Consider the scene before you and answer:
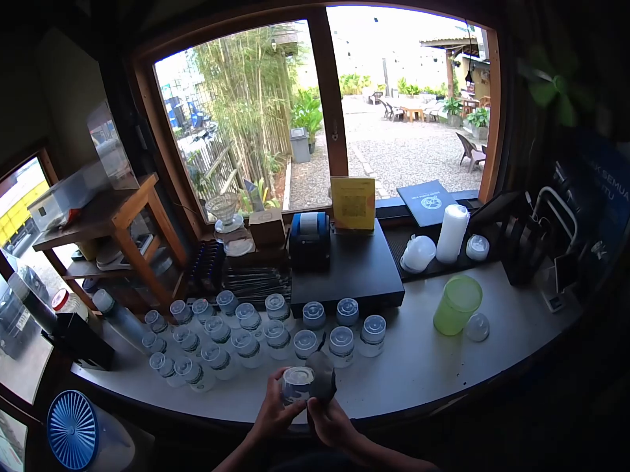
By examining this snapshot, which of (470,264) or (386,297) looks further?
(470,264)

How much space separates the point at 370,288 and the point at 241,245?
47.9 cm

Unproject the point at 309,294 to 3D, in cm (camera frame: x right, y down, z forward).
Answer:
(-1.3, 16.9, 69.3)

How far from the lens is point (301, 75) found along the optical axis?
585.5cm

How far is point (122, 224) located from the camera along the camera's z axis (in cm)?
52.6

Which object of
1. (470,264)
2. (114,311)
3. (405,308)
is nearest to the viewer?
(114,311)

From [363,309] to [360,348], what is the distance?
0.377 ft

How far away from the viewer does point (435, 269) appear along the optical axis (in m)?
0.83

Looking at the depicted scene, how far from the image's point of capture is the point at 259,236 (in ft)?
2.87

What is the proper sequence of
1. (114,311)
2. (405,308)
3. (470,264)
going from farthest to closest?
(470,264)
(405,308)
(114,311)

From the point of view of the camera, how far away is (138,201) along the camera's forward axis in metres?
0.59

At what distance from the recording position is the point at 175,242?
0.80 meters

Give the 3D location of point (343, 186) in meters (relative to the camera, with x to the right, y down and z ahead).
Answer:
(0.099, -0.166, 0.805)

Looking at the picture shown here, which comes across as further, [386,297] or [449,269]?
[449,269]

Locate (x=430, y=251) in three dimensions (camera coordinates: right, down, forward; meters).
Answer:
(0.394, 0.055, 0.754)

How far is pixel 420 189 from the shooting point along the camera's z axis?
1104 millimetres

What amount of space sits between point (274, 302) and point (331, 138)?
23.86 inches

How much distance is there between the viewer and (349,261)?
0.85m

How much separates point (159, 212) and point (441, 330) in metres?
1.01

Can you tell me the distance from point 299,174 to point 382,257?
354.7 cm

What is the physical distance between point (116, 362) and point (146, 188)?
0.66m

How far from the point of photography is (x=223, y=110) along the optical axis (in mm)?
2716
